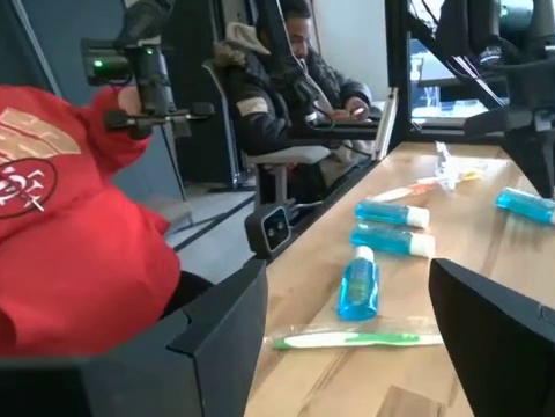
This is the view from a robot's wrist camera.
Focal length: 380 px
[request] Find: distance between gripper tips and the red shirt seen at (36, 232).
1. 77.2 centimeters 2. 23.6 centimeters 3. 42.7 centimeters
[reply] 3.
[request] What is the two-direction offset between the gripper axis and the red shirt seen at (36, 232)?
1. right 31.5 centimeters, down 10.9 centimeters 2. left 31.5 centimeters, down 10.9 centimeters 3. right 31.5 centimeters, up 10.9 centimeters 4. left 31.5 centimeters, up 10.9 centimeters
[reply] 2.
